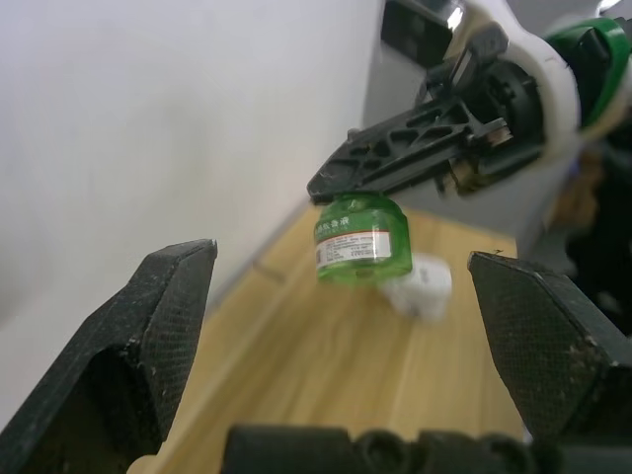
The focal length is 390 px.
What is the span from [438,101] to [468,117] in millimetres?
16

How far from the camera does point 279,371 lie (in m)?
0.359

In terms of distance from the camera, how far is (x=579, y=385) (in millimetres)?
63

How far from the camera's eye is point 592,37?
0.527 ft

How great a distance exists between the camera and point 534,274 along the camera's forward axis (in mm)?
81

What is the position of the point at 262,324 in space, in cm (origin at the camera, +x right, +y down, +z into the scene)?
(-5.5, 9.0, 40.2)

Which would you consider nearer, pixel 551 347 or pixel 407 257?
pixel 551 347

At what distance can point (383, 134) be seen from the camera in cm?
17.3

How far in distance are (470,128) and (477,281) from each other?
86 mm

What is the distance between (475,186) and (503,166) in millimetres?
14

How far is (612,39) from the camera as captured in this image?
158mm

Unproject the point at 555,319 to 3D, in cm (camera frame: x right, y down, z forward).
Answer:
(4.3, 1.5, 7.0)

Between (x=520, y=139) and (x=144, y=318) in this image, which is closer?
(x=144, y=318)

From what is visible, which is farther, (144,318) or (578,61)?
(578,61)

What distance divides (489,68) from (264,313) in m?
0.320

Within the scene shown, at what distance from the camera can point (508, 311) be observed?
3.39 inches

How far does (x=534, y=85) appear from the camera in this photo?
16.3cm

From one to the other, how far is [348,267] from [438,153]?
0.062m

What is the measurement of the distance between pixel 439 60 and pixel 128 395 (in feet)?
0.625

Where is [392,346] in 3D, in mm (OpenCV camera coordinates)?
(77, 110, 392)

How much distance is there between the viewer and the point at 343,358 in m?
0.375
